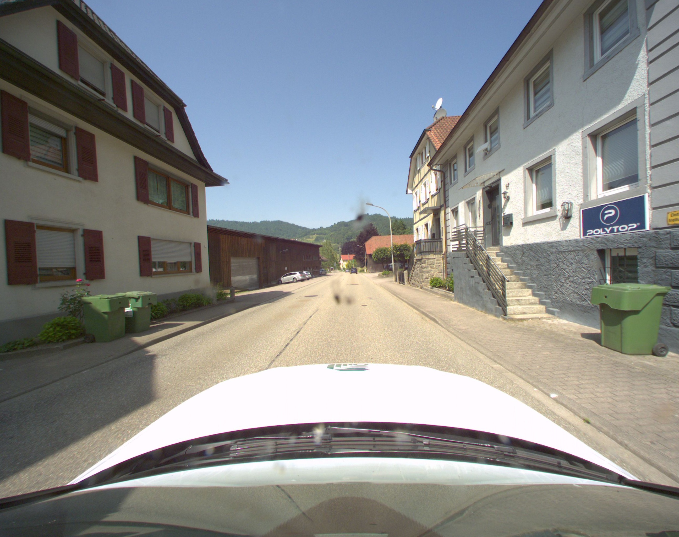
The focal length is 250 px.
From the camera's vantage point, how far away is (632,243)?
452 centimetres

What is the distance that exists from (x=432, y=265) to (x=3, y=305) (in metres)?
15.6

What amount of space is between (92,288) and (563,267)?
13042mm

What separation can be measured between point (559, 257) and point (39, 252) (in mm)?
13084

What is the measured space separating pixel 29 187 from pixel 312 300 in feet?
31.1

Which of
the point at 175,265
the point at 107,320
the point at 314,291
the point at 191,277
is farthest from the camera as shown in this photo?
the point at 314,291

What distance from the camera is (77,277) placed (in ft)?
24.5

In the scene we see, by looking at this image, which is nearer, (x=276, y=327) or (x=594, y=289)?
(x=594, y=289)

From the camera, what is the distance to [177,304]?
36.9 ft

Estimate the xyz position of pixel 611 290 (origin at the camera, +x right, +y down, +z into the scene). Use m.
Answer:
(4.22, 0.37, 4.01)

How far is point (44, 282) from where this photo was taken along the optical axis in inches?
265

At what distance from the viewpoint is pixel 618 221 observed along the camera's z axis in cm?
478

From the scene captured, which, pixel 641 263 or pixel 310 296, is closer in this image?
pixel 641 263

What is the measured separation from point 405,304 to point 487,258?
3553 mm

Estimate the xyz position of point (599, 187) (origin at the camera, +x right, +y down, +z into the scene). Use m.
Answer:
(5.39, -1.66, 5.36)

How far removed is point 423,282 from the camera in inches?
580

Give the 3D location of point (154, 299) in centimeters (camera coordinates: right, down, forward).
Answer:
(-530, 91, 709)

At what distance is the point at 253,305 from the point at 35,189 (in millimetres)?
7697

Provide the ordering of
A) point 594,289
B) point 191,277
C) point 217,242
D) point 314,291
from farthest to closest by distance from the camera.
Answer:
point 217,242
point 314,291
point 191,277
point 594,289

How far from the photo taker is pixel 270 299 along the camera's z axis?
14.6 metres

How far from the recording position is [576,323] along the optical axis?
5.68 m

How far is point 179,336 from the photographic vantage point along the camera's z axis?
6.77 meters

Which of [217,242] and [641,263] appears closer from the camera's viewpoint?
[641,263]
